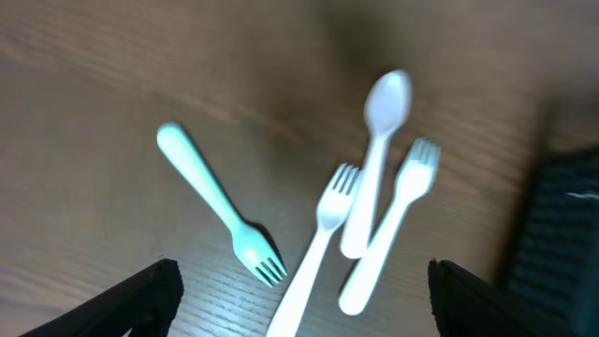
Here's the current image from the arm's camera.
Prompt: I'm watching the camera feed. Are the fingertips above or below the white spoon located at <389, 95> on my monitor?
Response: Below

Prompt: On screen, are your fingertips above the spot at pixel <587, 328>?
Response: Yes

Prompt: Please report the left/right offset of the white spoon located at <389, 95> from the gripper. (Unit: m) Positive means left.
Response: -0.074

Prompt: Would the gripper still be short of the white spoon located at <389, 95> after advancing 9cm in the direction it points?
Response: Yes

